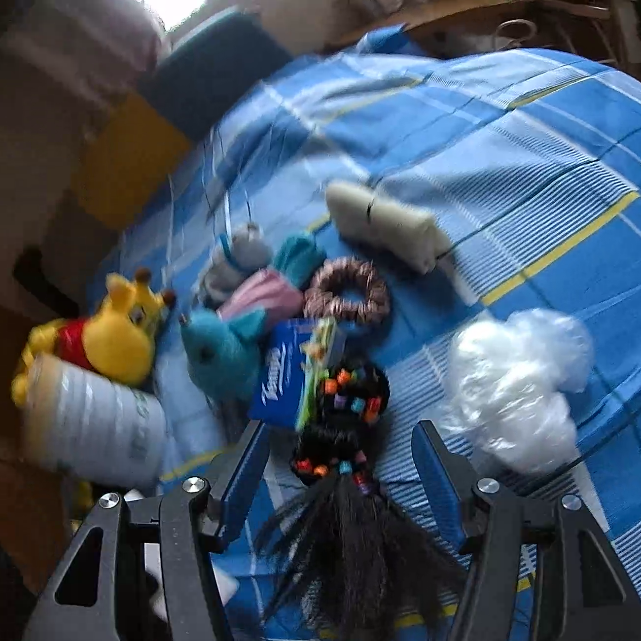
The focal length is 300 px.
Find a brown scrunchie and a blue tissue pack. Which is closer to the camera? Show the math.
Brown scrunchie: at (342, 272), depth ≈ 22.0 cm
Blue tissue pack: at (303, 348), depth ≈ 18.9 cm
Depths: 18.9 < 22.0
Closer to the camera: blue tissue pack
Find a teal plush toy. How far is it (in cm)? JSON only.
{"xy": [222, 343], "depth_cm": 20.1}
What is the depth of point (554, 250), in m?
0.15
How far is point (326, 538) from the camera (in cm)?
12.4
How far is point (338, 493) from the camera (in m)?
0.13
